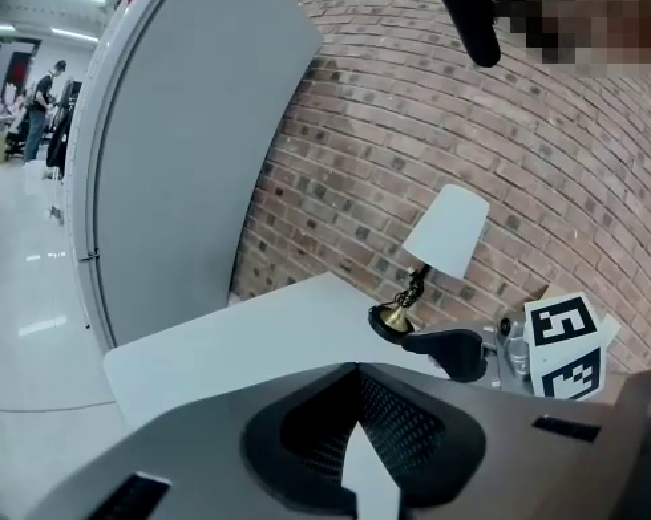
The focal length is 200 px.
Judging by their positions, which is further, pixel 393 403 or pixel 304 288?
pixel 304 288

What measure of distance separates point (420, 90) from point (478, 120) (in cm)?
20.2

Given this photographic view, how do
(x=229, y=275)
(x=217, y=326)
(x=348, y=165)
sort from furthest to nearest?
(x=229, y=275)
(x=348, y=165)
(x=217, y=326)

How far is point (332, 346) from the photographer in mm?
382

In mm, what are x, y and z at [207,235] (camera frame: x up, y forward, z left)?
(85, 673, 413)

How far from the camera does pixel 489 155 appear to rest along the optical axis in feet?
1.32

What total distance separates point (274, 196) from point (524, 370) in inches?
33.20

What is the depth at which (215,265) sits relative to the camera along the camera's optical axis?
0.77 metres

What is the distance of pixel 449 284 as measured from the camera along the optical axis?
20.05 inches

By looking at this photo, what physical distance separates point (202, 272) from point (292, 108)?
71.9 cm

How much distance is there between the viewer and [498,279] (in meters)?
0.43

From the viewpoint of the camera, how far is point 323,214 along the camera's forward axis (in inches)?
26.96

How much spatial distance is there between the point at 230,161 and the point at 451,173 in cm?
66.8

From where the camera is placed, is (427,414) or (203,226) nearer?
(427,414)

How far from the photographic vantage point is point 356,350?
1.291ft

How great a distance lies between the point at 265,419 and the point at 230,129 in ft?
2.29

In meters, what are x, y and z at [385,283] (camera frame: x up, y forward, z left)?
(-0.074, 0.608, -0.189)

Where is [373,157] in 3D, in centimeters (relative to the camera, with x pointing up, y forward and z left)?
(32.2, 57.0, -14.2)

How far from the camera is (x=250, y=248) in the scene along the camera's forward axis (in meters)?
0.89

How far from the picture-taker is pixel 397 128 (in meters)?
0.52

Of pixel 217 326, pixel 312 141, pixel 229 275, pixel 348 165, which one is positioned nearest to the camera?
pixel 217 326

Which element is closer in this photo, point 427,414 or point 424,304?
point 427,414

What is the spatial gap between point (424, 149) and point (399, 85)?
24.5 centimetres
